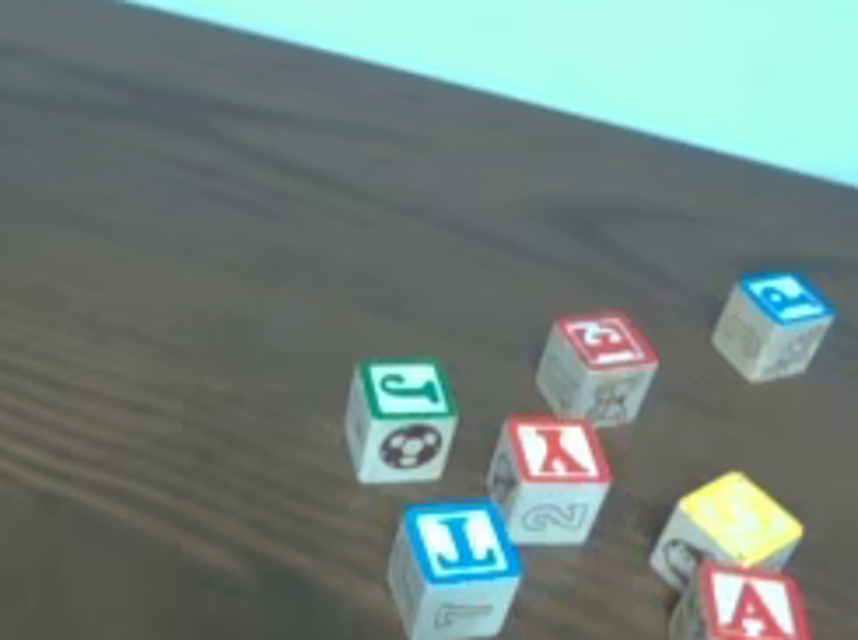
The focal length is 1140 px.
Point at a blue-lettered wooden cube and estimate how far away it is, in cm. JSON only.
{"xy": [772, 326], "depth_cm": 43.5}
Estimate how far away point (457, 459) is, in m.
0.406
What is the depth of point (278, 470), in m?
0.393
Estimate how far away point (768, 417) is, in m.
0.440
